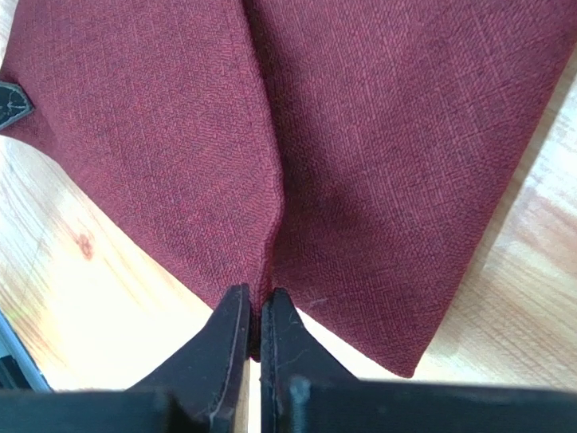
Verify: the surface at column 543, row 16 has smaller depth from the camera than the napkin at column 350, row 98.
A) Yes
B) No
A
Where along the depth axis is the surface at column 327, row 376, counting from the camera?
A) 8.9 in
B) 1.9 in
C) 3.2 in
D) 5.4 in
C
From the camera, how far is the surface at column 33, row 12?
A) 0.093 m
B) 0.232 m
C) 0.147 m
B
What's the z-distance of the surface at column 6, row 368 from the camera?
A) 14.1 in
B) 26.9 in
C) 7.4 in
A
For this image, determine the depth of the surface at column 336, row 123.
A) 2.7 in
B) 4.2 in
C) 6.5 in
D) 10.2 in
C
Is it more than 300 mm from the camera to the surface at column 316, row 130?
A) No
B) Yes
A
